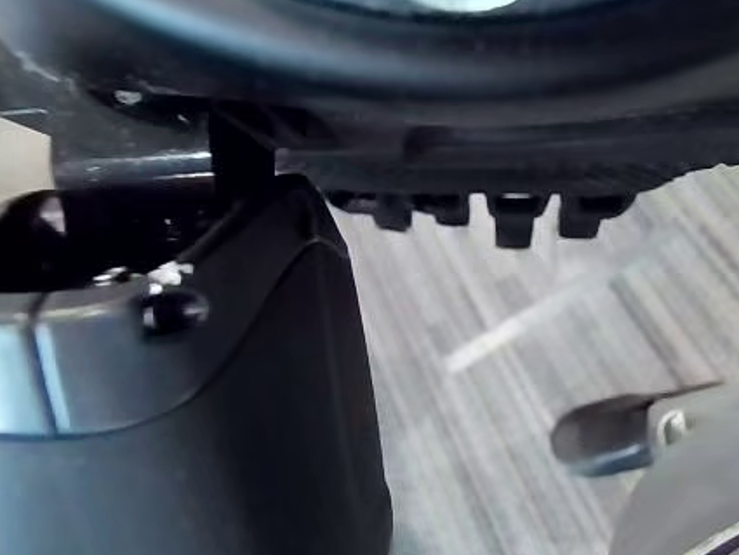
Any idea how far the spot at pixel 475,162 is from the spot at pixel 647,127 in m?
~0.025 m
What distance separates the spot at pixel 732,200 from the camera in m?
~0.495 m
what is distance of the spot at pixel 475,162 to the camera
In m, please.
~0.079 m
